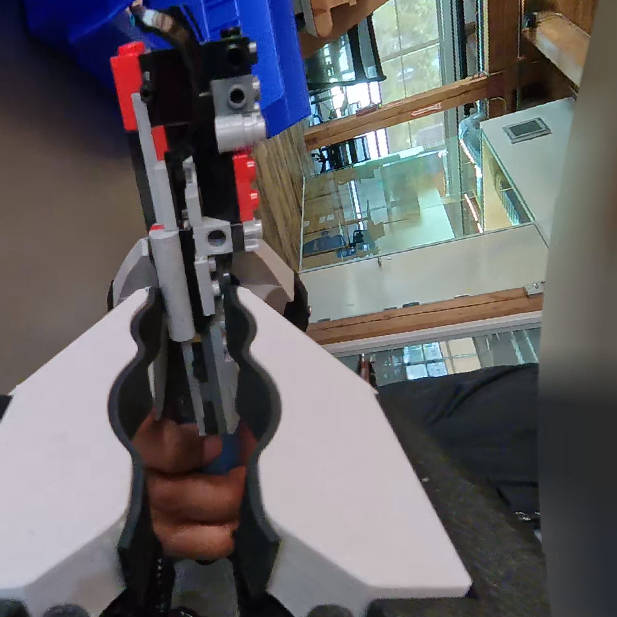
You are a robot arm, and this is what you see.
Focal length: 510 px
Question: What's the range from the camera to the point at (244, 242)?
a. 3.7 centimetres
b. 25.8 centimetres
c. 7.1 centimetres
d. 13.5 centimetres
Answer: d. 13.5 centimetres

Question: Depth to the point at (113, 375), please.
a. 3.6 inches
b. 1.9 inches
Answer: a. 3.6 inches

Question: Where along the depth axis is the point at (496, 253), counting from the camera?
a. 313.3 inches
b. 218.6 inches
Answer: b. 218.6 inches

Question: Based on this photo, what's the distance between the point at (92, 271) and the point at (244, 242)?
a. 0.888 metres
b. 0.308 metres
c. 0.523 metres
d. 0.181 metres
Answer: d. 0.181 metres

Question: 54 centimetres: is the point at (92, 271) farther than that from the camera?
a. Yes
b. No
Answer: b. No

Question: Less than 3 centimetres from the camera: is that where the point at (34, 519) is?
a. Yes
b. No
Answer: b. No

